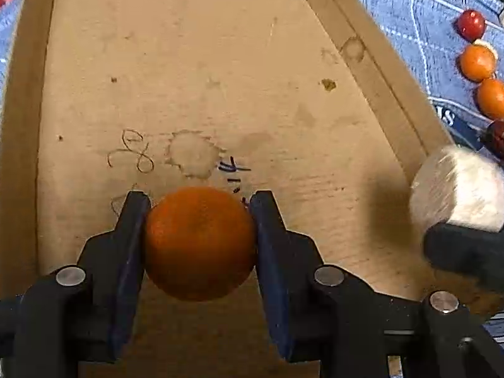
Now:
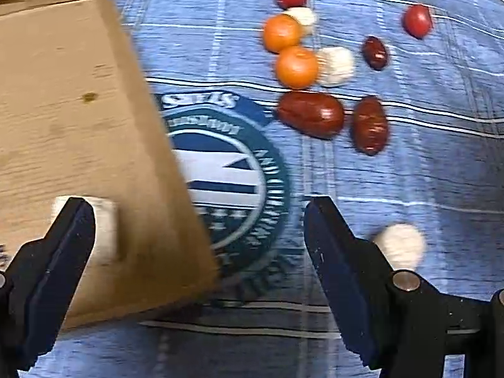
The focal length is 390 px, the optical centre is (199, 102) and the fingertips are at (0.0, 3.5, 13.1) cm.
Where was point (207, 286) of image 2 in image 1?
[491, 304]
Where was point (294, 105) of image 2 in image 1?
out of view
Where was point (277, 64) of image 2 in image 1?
[478, 92]
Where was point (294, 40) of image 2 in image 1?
[491, 72]
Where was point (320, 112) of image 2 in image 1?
out of view
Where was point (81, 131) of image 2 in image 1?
[331, 123]
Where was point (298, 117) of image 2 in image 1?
out of view
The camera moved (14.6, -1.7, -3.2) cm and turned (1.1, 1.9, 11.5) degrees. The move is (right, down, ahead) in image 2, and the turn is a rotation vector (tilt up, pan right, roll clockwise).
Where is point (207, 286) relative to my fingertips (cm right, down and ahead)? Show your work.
Match in image 1: (491, 304)
Lens distortion: too large to triangulate
Depth ≈ 15.3 cm
Right of the camera ≈ 0.4 cm
Down from the camera ≈ 7.8 cm
Offset = (right, down, depth) - fingertips = (0.4, 7.8, 15.3) - (0.0, 3.5, 13.1) = (0.4, 4.3, 2.2) cm
Between the fingers? no
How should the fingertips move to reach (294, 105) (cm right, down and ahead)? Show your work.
Match in image 1: out of view, so can't triangulate
Depth ≈ 24.5 cm
Right of the camera = (x - centre x) * depth / focal length = (294 - 199) * 24.5 / 390 = 6.0 cm
Down from the camera = (y - centre y) * depth / focal length = (105 - 102) * 24.5 / 390 = 0.2 cm
Offset = (right, down, depth) - fingertips = (6.0, 0.2, 24.5) - (0.0, 3.5, 13.1) = (6.0, -3.3, 11.4) cm
Between the fingers? no
